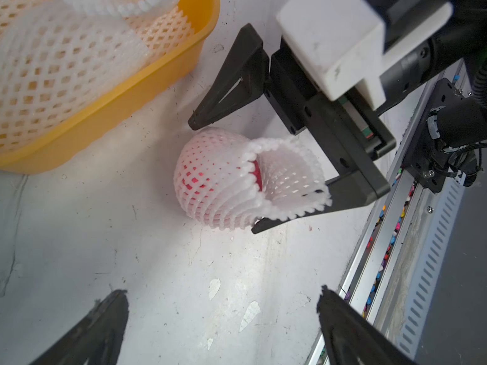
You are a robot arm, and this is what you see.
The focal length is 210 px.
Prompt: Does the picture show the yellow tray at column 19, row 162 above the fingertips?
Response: yes

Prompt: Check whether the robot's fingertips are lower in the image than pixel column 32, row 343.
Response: no

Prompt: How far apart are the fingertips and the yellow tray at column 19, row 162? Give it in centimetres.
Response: 14.7 centimeters

